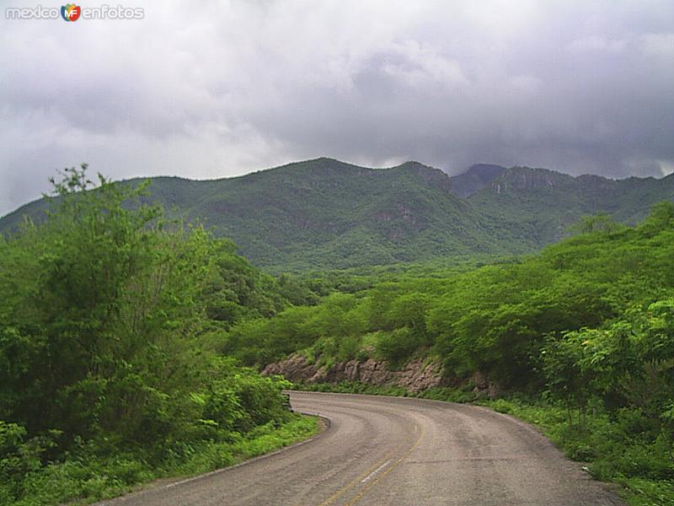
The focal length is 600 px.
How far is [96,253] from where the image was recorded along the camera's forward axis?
14.0m

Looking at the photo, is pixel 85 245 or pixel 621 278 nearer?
pixel 85 245

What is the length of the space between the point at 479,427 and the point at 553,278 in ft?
51.6

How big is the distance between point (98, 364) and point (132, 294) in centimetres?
179

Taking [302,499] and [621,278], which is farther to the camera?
[621,278]

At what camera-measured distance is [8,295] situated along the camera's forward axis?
44.5 feet

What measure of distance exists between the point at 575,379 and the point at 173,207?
1293 centimetres

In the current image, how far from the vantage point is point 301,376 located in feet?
183

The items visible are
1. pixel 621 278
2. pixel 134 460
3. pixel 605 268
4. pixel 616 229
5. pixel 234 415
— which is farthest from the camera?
pixel 616 229

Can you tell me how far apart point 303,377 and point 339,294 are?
1586 cm

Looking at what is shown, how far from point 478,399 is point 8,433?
28.2 metres

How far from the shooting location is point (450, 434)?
21.1 meters

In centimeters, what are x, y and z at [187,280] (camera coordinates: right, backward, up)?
(-396, -1586, -73)

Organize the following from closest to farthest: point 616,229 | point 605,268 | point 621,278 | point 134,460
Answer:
point 134,460 → point 621,278 → point 605,268 → point 616,229

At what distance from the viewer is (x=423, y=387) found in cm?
4184

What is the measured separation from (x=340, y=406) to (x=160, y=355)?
22.6m

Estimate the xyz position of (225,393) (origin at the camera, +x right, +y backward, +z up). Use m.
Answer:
(-3.69, -19.81, -4.64)

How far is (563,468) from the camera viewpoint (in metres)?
13.6

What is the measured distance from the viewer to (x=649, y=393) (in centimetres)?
1487

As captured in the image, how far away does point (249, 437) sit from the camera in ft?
64.9

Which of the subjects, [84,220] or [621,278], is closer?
[84,220]

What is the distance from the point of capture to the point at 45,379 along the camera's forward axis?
13.6 meters

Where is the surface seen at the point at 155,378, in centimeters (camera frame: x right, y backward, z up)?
(-444, -1464, -306)
